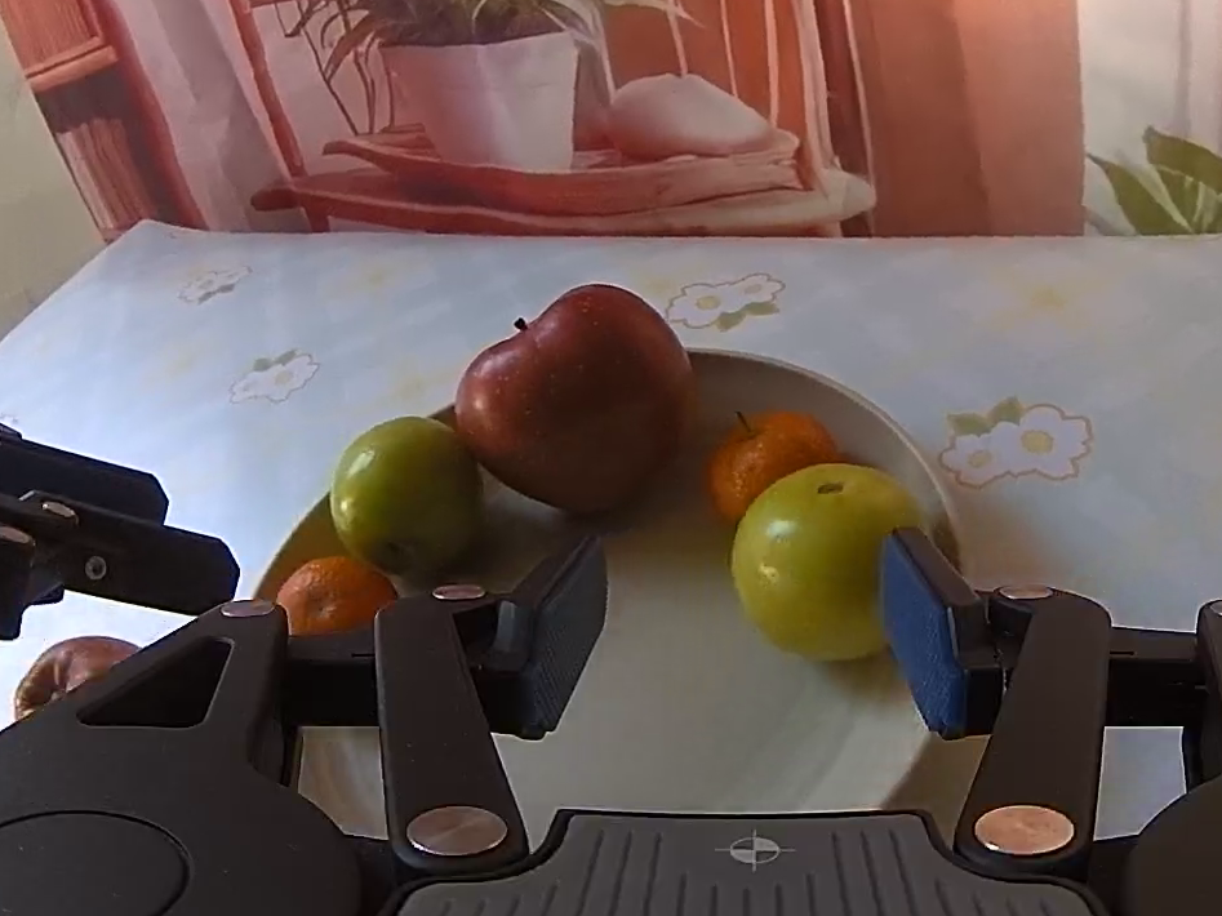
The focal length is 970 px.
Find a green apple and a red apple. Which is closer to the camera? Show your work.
Green apple: at (804, 559), depth ≈ 20.5 cm
Red apple: at (582, 401), depth ≈ 25.1 cm
Compare the depths: 20.5 < 25.1
Closer: green apple
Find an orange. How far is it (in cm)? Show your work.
Location: (776, 443)
Opposite edges: (708, 485), (816, 421)
Span in pixels = √((816 - 708)² + (485 - 421)²) = 126 px
True span ≈ 3.4 cm
Depth = focal length · true span / span in pixels = 970 · 3.4 / 126 = 26.2 cm
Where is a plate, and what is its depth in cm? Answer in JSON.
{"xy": [691, 716], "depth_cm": 22.1}
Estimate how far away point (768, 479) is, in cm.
24.9
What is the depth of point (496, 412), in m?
0.256
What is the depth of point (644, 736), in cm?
21.8
